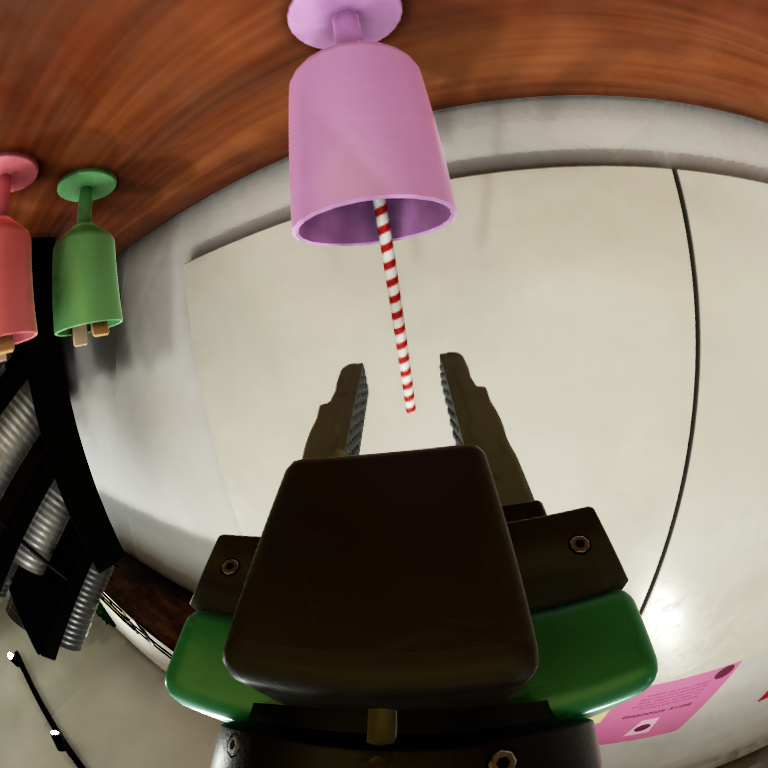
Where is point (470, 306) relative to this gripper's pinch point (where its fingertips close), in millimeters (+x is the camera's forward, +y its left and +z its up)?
(72, -54, 51)

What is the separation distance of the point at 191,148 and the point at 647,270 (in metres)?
0.370

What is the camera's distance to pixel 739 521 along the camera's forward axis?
0.591 feet

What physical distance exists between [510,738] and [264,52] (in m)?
0.266

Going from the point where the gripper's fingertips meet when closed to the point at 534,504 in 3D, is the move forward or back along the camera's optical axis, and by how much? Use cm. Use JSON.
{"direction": "back", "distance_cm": 9.7}

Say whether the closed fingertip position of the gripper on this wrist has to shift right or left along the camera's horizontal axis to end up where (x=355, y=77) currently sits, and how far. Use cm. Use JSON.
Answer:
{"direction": "left", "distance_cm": 2.0}

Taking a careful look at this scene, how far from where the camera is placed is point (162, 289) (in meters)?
0.370

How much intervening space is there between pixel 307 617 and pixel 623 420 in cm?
26.7

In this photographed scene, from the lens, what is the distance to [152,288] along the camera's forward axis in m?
0.378

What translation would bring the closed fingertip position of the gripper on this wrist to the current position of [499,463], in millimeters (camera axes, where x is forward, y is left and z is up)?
(-80, -22, -27)

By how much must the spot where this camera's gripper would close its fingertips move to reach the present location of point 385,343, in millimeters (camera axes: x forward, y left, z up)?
(101, 8, 27)

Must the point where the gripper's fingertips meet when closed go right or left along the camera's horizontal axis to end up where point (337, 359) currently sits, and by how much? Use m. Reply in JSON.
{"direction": "left", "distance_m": 0.049}

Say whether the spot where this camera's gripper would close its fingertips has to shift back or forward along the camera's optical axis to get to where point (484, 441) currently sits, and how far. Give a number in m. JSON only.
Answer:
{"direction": "back", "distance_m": 0.070}

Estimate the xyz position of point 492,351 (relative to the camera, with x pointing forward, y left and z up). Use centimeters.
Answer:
(24.2, -8.0, 2.4)

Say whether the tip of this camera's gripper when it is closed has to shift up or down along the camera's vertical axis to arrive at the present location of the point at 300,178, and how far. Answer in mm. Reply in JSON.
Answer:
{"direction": "up", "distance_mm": 66}

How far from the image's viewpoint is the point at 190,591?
548 mm

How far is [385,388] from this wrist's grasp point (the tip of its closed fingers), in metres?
0.110

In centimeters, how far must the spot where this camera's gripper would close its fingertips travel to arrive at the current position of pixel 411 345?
9.8

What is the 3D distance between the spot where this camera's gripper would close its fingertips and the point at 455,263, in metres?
0.116

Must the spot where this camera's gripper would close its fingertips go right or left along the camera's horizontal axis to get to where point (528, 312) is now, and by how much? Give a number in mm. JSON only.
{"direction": "right", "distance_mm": 94}
